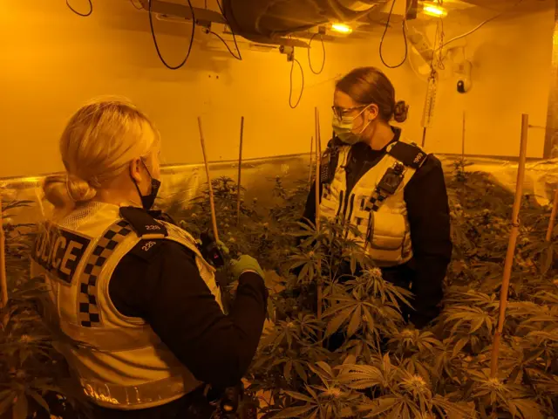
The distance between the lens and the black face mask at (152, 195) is 4.0 ft.
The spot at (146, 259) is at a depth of 3.5 ft.
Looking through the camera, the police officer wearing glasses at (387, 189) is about 5.5 ft away.
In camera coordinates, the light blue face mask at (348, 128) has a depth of 5.9 ft.
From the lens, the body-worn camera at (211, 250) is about 4.3 ft away.
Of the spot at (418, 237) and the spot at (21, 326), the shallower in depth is the spot at (21, 326).
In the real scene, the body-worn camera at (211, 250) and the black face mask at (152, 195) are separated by 0.6 ft, point to point.
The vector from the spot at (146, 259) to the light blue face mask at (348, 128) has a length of 3.1 ft.
